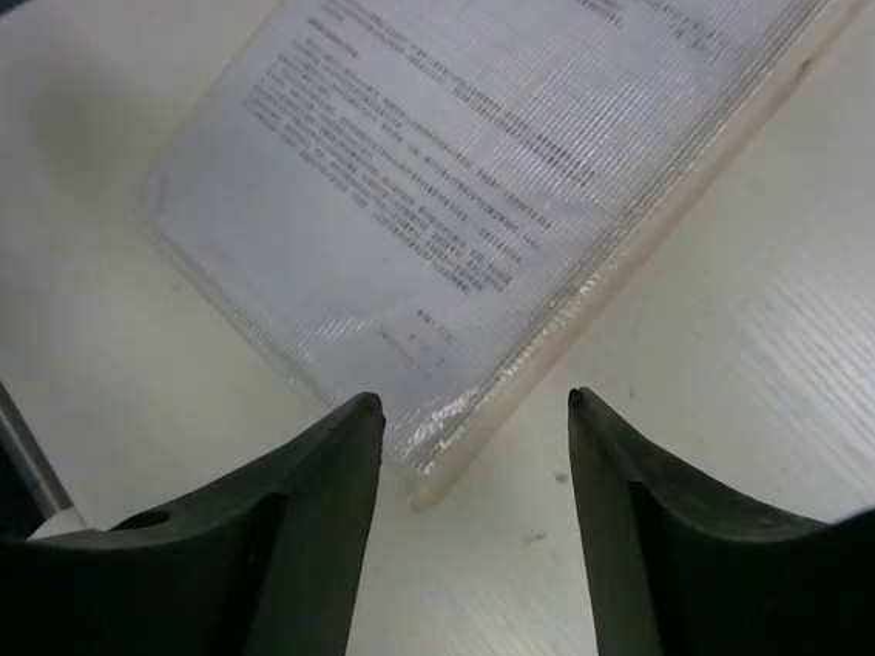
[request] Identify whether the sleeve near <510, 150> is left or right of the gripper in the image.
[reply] right
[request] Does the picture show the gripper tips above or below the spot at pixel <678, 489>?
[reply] above
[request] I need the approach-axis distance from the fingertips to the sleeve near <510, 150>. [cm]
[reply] ~16.0 cm
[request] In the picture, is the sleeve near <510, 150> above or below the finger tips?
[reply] above
